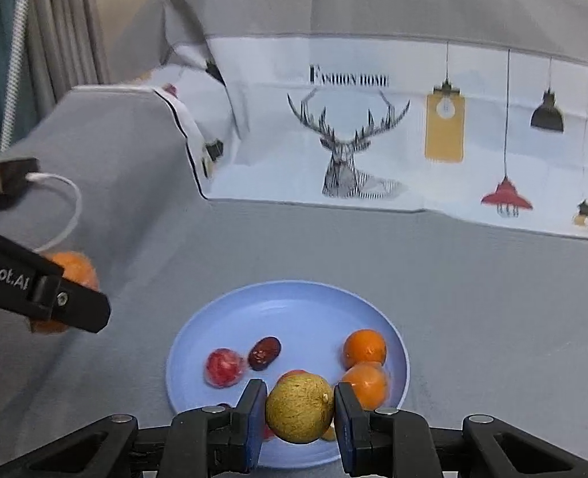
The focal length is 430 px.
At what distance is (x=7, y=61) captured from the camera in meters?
0.761

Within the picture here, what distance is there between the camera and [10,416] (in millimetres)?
286

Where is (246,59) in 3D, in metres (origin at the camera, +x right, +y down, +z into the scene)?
(-0.078, -0.300, 0.665)

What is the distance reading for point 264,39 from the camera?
25.96 inches

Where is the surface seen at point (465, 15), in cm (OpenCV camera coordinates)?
(26.3, -36.1, 57.2)

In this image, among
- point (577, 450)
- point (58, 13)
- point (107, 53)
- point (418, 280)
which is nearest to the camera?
point (577, 450)

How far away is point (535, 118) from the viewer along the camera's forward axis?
578 mm

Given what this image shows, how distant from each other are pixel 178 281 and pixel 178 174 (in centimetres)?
17.0

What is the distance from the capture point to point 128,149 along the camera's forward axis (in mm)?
474

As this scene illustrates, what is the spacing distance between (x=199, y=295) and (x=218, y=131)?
1.020 feet

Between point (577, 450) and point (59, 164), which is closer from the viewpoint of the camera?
point (577, 450)

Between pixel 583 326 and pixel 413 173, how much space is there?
34.3 cm

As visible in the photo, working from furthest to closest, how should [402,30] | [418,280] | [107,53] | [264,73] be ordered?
[107,53], [264,73], [402,30], [418,280]

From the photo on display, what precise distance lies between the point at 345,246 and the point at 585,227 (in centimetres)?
35.9

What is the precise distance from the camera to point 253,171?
67.6 centimetres

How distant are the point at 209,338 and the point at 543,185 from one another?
0.532 m

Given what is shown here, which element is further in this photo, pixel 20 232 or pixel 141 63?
pixel 141 63

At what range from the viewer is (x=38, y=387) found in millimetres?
327

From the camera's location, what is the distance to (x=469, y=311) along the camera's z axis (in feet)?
1.342

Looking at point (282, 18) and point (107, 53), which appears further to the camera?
point (107, 53)

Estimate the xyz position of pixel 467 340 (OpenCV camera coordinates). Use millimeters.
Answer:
(165, 93, 376)

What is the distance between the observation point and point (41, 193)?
359 mm

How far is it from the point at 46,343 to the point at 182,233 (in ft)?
0.817
